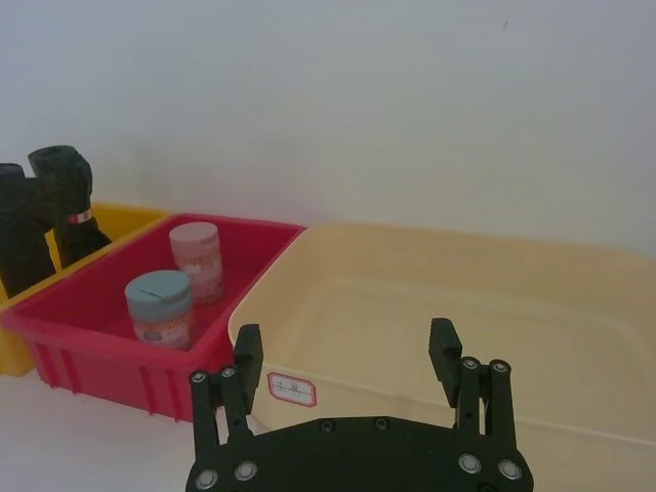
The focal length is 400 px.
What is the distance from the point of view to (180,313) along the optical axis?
31.8 cm

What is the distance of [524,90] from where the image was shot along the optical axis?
363mm

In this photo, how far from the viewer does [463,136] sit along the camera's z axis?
39.8 centimetres

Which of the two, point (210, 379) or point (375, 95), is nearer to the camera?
point (210, 379)

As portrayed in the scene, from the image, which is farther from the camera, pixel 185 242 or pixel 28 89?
pixel 28 89

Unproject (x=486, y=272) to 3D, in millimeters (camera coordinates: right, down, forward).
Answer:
(171, 29, 439)

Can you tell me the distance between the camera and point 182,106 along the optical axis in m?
0.46

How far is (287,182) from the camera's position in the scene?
0.47m

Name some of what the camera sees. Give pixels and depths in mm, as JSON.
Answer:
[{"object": "garbage bag", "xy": [65, 189], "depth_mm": 412}]

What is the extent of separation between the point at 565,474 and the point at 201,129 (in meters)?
0.46

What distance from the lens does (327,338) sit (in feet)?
1.29

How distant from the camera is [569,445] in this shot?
0.622 feet

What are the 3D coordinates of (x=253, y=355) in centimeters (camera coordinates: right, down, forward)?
(-3.0, 4.3, 15.8)

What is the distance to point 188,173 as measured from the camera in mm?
497

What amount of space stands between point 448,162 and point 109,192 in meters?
0.44

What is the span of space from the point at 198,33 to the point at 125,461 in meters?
0.40

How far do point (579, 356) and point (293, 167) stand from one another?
345mm

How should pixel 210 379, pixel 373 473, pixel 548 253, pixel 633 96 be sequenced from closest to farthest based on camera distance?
pixel 373 473 → pixel 210 379 → pixel 633 96 → pixel 548 253
